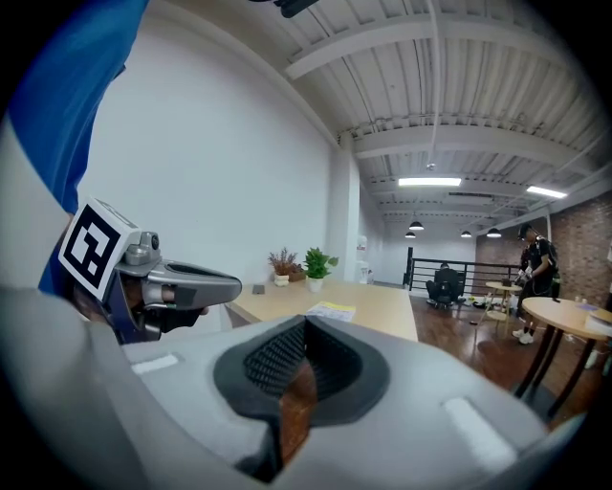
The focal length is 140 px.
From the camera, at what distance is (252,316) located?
0.53 meters

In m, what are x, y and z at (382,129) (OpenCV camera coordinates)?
(1.170, -1.833, 1.806)

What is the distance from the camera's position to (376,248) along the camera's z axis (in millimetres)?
4975

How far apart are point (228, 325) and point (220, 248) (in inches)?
19.78

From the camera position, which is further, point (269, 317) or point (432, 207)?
point (432, 207)

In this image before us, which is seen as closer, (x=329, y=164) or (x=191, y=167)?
(x=191, y=167)

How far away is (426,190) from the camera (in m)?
3.18

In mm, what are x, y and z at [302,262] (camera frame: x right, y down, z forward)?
(-69, 202, 1519)

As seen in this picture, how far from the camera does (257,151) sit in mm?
960

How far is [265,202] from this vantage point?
1073mm

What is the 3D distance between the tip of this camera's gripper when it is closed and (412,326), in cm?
64.0

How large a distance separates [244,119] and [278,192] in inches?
25.54

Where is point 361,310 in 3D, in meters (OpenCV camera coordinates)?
(0.261, 0.330, 0.651)

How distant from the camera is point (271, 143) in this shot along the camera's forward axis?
1054 millimetres

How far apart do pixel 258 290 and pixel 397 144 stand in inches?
100.74

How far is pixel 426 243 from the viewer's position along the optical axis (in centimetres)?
451.6

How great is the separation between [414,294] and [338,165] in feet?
11.57

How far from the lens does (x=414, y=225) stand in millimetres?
4201

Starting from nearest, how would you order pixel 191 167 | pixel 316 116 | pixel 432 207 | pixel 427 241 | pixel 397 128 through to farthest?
pixel 191 167 < pixel 316 116 < pixel 397 128 < pixel 432 207 < pixel 427 241

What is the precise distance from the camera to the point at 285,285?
3.305 feet

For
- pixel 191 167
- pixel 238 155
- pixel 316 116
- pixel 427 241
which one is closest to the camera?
pixel 191 167

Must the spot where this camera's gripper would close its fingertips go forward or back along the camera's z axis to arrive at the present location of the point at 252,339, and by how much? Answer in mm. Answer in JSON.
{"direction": "back", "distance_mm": 40}

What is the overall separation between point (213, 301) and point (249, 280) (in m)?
0.93

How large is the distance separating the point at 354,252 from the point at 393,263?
3.98 meters

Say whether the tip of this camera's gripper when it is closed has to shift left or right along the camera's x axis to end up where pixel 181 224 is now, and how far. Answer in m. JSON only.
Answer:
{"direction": "left", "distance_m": 0.663}

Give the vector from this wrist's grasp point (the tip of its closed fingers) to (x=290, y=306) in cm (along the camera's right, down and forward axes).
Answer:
(-8.4, 25.2, 55.4)

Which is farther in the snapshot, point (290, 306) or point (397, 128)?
point (397, 128)
